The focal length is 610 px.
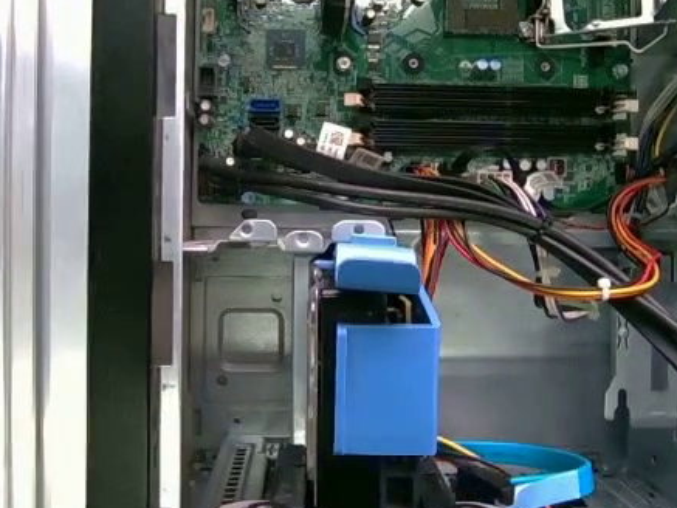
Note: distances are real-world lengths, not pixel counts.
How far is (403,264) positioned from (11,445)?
1.062ft

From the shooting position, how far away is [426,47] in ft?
1.109

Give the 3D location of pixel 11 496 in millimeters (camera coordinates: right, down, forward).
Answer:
(-191, 142, 355)

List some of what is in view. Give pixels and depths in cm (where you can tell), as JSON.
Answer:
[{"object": "disk", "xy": [378, 367], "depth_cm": 12.3}, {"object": "flat blue cable", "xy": [539, 463]}, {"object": "circuit board", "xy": [443, 48], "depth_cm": 33.9}]

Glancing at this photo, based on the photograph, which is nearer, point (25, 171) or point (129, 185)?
point (129, 185)

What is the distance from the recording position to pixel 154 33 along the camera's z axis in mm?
179

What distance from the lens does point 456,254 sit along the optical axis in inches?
14.24

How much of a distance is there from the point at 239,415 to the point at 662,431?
226 mm

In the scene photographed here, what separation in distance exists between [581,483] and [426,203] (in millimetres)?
130

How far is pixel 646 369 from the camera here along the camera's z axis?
309mm

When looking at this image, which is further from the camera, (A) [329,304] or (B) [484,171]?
(B) [484,171]

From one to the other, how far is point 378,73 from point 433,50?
33 millimetres

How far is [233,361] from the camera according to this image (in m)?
0.351

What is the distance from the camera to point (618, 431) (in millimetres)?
366

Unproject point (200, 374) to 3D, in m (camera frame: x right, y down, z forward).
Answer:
(-0.078, 0.068, 0.348)

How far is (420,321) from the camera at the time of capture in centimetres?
13.3

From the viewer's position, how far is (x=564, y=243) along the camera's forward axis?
280 millimetres
